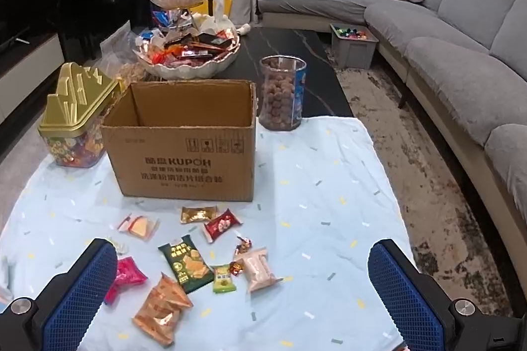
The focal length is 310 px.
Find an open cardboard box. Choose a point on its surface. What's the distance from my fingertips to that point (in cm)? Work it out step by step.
Where the fingertips would meet: at (245, 233), depth ≈ 12.9 cm
Open cardboard box: at (189, 150), depth ≈ 44.4 cm
Forward = object depth − fingertip depth = 44.4 − 12.9 = 31.5 cm
Right of the fingertips ≈ -8.0 cm
Down from the fingertips ≈ -3.4 cm
Total distance = √(forward² + right² + down²) = √(31.5² + (-8.0)² + (-3.4)²) = 32.7 cm
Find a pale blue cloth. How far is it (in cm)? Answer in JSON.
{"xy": [313, 205], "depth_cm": 50.0}
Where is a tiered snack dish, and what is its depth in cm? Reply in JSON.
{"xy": [189, 51], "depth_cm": 74.1}
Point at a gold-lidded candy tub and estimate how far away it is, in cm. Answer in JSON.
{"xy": [79, 118], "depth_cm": 54.0}
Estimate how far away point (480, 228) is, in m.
0.87
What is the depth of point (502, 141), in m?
0.68
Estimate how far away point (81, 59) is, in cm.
206.2
